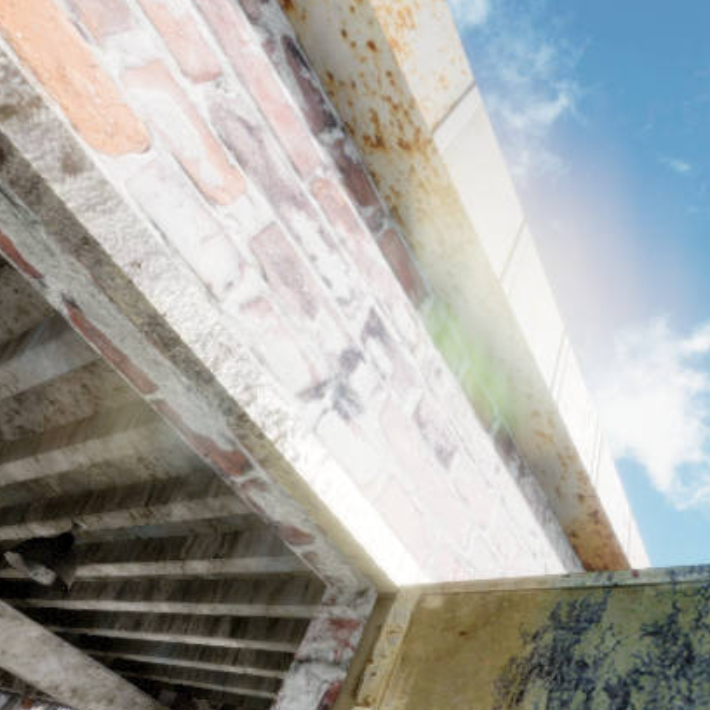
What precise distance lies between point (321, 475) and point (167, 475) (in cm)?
222

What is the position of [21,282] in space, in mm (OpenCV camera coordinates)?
(-1435, -288, 2692)

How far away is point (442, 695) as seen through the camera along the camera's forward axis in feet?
3.76

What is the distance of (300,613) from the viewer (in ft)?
11.6

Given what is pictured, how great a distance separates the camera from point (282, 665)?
4.52 meters

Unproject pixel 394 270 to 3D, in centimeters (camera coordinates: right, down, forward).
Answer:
(14, -27, 194)

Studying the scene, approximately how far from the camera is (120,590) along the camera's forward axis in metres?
4.83

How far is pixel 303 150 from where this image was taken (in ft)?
5.57

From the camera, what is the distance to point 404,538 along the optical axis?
5.35 ft

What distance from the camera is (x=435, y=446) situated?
189 cm

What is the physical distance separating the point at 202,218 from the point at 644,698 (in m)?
1.33

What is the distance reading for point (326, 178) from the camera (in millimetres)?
1753

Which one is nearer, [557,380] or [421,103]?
[421,103]

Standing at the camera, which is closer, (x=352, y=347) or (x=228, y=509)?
(x=352, y=347)

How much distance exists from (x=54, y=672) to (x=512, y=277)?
20.5 ft

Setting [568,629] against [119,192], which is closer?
[568,629]

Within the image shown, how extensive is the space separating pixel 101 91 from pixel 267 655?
467 centimetres

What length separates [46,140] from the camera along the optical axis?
110 cm

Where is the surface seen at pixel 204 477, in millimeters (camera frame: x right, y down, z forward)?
(-813, 693, 3118)

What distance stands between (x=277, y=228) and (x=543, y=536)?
184cm

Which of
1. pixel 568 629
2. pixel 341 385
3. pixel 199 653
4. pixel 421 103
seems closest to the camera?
pixel 568 629

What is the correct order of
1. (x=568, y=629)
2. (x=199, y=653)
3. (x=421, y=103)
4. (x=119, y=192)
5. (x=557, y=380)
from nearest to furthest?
(x=568, y=629) → (x=119, y=192) → (x=421, y=103) → (x=557, y=380) → (x=199, y=653)

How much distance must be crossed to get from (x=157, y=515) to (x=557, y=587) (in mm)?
2750
